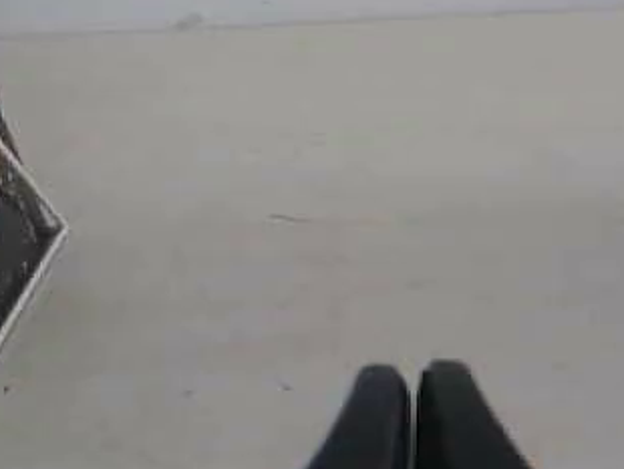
In this picture, how far from the camera is the spot at pixel <3, 5>? Round it. Spell it out. seventy-two centimetres
The spot at pixel <226, 37> — depth? Round it. Spell it out. sixty-nine centimetres
how far is the spot at pixel <101, 411> from the spot at pixel <226, 37> in real life
Round it. Spell it out. thirty-five centimetres
What is the depth value of the spot at pixel <618, 272>? Round it. Spell it out. forty-three centimetres
